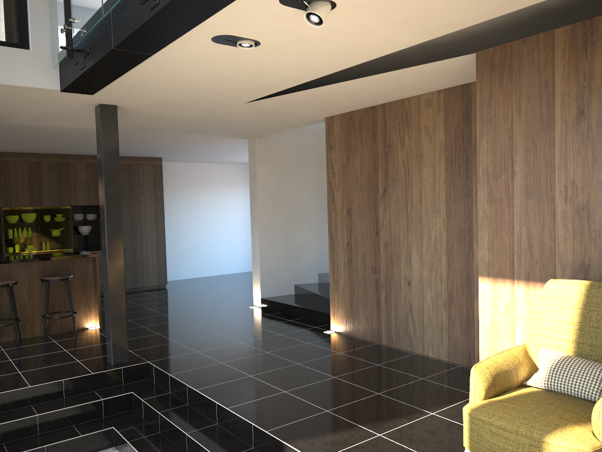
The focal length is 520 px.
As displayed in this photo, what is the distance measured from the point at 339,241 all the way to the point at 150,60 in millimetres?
3325

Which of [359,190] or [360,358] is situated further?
[359,190]

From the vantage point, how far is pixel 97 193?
10.0 metres

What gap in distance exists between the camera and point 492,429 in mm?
2617

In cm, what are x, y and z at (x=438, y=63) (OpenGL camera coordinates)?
(110, 135, -416)

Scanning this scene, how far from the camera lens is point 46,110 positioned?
555cm

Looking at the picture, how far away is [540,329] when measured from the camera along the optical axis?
3.26 metres

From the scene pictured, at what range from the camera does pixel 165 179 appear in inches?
463

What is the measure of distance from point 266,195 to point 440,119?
376cm

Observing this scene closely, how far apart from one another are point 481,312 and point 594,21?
208cm

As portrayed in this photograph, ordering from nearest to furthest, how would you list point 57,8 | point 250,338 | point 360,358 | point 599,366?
point 599,366 → point 57,8 → point 360,358 → point 250,338

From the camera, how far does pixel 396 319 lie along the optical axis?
5.73 metres

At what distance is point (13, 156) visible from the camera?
915 centimetres

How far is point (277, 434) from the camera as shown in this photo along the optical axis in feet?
12.0

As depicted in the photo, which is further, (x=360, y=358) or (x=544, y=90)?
(x=360, y=358)

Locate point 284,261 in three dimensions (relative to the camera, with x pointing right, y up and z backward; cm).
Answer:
(-27, -45, -851)

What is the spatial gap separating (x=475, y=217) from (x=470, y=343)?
1208mm

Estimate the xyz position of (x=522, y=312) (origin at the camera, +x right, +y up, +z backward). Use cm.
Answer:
(156, -56, -367)

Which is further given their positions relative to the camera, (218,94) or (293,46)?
(218,94)

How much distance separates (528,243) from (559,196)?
39 centimetres

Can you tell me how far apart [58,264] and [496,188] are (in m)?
5.68

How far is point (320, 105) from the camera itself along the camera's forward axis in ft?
18.8

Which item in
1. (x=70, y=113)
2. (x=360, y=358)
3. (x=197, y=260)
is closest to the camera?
(x=360, y=358)
